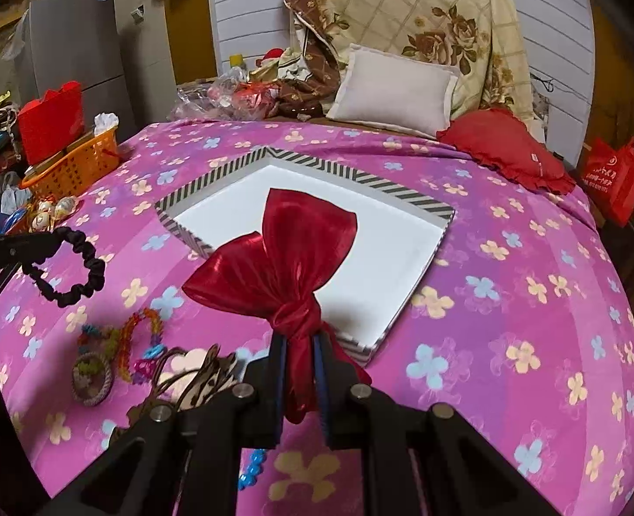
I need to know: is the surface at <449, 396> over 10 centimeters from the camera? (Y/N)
Y.
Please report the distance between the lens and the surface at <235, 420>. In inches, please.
2.4
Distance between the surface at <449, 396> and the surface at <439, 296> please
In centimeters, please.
10.2
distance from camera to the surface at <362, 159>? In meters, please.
0.481
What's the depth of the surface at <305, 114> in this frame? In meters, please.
0.845
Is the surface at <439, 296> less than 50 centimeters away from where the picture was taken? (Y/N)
Y.
